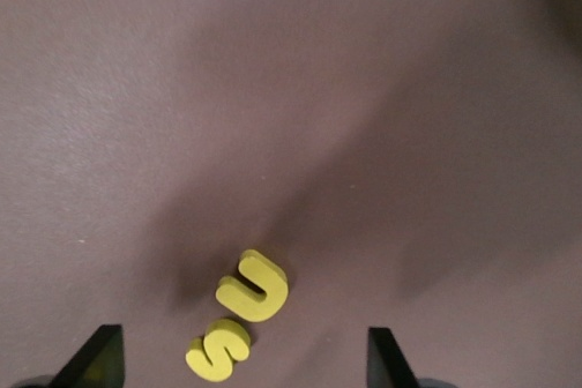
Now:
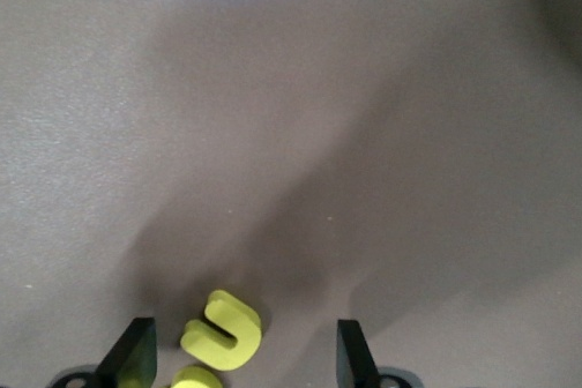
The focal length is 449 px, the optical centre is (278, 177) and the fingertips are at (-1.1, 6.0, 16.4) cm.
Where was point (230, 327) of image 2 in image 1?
[260, 282]
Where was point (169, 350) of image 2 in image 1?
[203, 303]
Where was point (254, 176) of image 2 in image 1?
[285, 146]
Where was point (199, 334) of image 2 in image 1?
[232, 288]
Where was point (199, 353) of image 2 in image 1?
[231, 305]
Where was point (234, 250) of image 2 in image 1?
[266, 212]
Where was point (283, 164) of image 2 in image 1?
[312, 137]
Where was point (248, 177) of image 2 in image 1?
[280, 147]
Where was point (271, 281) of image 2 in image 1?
[298, 243]
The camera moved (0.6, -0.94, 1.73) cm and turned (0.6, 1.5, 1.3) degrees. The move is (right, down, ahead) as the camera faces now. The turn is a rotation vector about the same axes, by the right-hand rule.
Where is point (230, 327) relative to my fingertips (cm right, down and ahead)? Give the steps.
Match in image 1: (260, 282)
Lens distortion: small
Without the rotation = (260, 282) rotated by (-0.6, -1.5, -1.3) degrees = (251, 288)
Parallax in y = 288 - 327 = -39 px
Pixels from centre = 288 - 177 = 111 px
Depth = (focal length · move down - pixels from centre · move ahead) / parallax = (449 · (-0.94) - 111 · 1.73) / (-39) = (-422.06 - 192.03) / (-39) = -614.09 / (-39) = 15.7 cm
Right of the camera = (x - centre x) · depth / focal length = (230 - 278) · 15.7 / 449 = -1.7 cm
Down from the camera = (y - centre y) · depth / focal length = (327 - 177) · 15.7 / 449 = 5.2 cm
From the fingertips = (right, down, depth) - fingertips = (-1.7, 5.2, 15.7) - (-1.1, 6.0, 16.4) = (-0.6, -0.8, -0.7) cm
Between the fingers? yes
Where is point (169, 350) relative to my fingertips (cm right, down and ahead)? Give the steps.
Match in image 1: (203, 303)
Lens distortion: small
Without the rotation = (203, 303) rotated by (-0.6, -1.5, -1.3) degrees = (194, 311)
Parallax in y = 311 - 350 = -39 px
Pixels from centre = 311 - 177 = 134 px
Depth = (focal length · move down - pixels from centre · move ahead) / parallax = (449 · (-0.94) - 134 · 1.73) / (-39) = (-422.06 - 231.82) / (-39) = -653.88 / (-39) = 16.8 cm
Right of the camera = (x - centre x) · depth / focal length = (169 - 278) · 16.8 / 449 = -4.1 cm
Down from the camera = (y - centre y) · depth / focal length = (350 - 177) · 16.8 / 449 = 6.5 cm
From the fingertips = (right, down, depth) - fingertips = (-4.1, 6.5, 16.8) - (-1.1, 6.0, 16.4) = (-3.0, 0.5, 0.4) cm
Between the fingers? maybe
